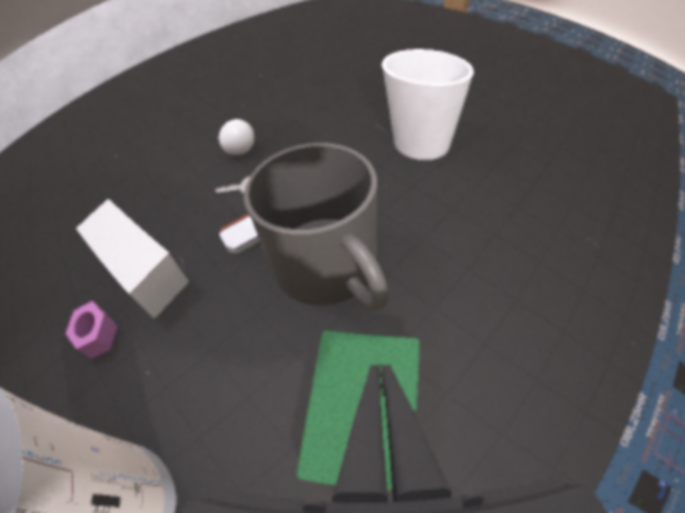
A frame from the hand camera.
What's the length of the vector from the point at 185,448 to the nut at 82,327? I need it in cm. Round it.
14 centimeters.
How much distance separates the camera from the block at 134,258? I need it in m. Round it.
0.24 meters.
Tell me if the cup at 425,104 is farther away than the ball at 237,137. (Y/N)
N.
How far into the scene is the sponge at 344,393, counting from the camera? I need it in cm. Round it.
19 centimeters.
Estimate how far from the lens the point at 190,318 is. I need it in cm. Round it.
26 centimeters.
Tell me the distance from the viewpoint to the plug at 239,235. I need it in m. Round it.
0.29 meters.
